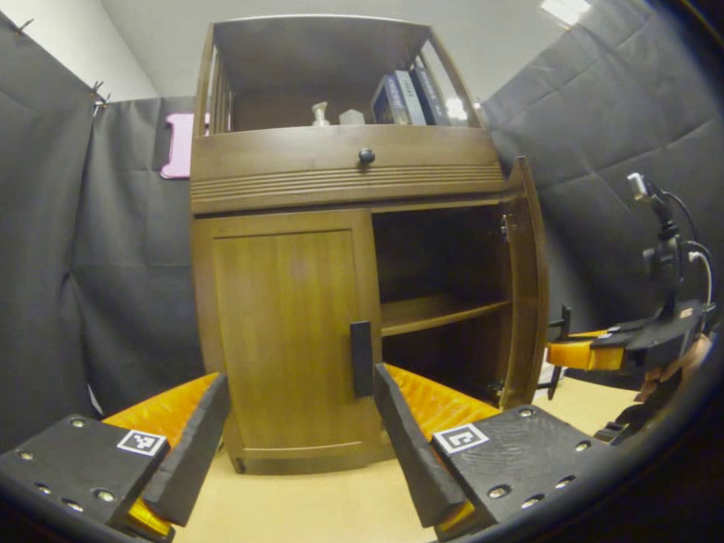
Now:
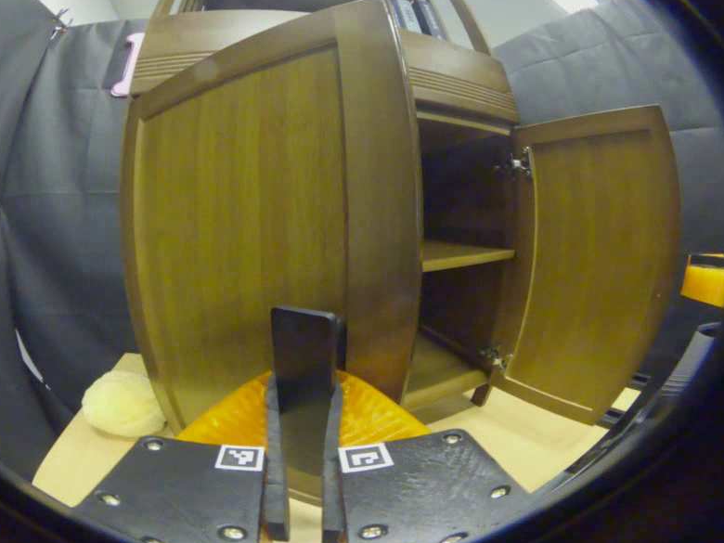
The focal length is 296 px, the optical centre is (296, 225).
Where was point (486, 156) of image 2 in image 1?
[484, 223]
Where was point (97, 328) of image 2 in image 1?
[160, 374]
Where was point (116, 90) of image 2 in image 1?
[165, 172]
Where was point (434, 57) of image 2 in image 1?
[423, 149]
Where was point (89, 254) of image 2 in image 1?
[154, 316]
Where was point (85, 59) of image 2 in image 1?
[131, 140]
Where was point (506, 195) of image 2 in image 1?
[500, 255]
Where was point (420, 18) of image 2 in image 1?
[418, 89]
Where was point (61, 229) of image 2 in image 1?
[128, 295]
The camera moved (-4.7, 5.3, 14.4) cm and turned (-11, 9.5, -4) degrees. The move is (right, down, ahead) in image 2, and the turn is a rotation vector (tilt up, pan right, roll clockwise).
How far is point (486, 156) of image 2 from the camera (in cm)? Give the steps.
In image 1: (484, 223)
Lens distortion: too large to triangulate
Depth by eye ~ 46.6 cm
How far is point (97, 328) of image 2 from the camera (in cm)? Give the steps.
In image 1: (160, 374)
Lens distortion: too large to triangulate
Depth by eye ~ 76.2 cm
